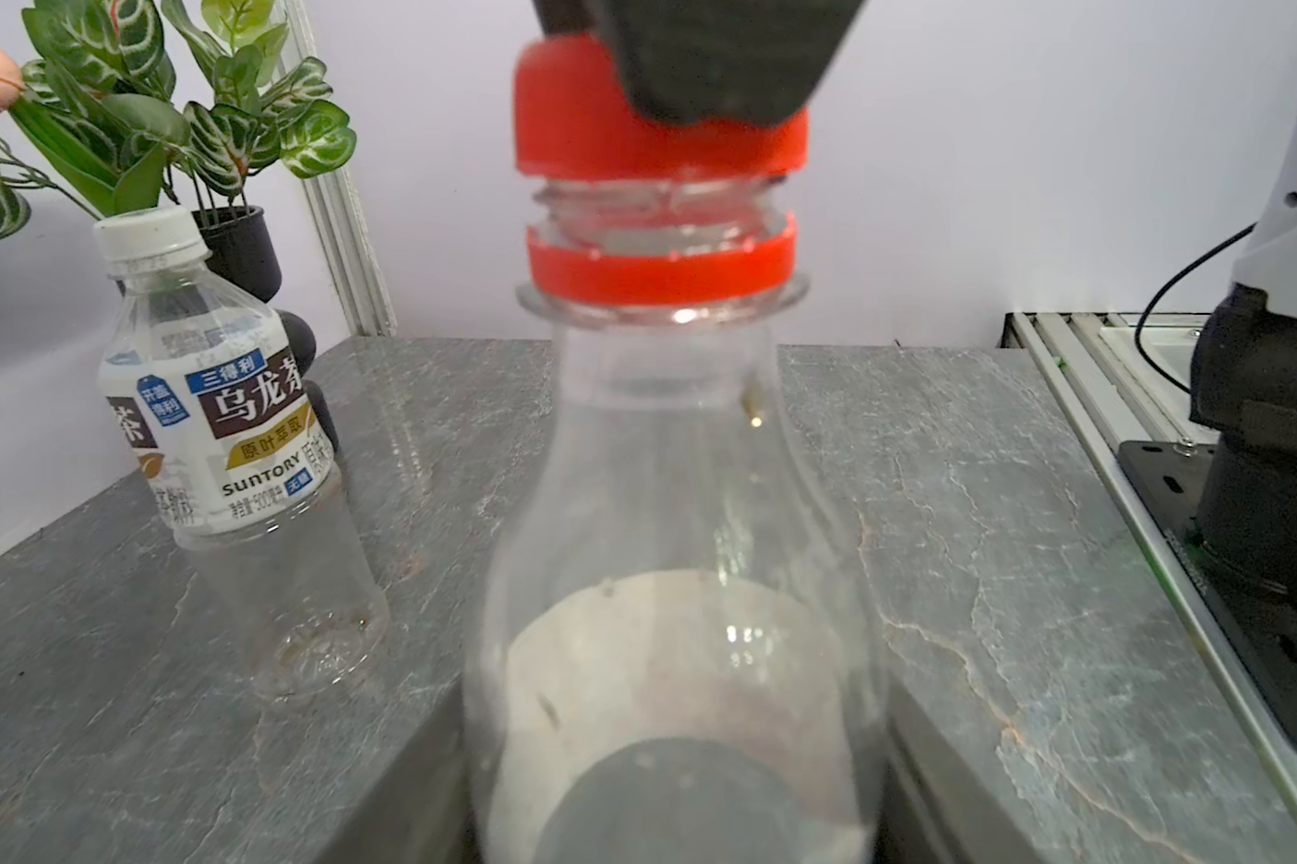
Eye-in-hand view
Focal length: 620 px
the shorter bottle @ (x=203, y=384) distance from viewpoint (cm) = 22.8
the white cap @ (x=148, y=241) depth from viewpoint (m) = 0.221
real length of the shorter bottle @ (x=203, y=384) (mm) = 214
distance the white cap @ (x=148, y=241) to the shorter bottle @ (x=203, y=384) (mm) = 51
